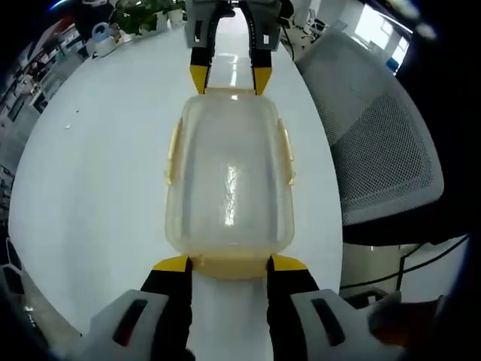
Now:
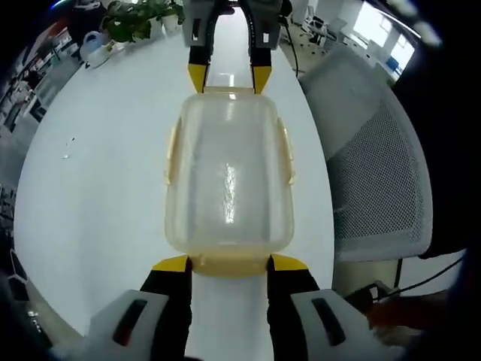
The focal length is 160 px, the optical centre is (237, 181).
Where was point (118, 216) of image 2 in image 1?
[111, 165]
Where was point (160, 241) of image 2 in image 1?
[149, 186]
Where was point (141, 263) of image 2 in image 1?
[125, 212]
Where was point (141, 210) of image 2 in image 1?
[135, 157]
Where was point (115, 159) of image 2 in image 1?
[117, 118]
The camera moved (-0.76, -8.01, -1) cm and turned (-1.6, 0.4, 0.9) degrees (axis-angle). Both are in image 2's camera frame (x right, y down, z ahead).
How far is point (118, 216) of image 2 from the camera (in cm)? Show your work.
Match in image 1: (111, 165)
Lens distortion: too large to triangulate
Depth by eye ≈ 19.5 cm
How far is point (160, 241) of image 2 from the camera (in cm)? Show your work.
Match in image 1: (149, 186)
Lens distortion: too large to triangulate
Depth by eye ≈ 19.1 cm
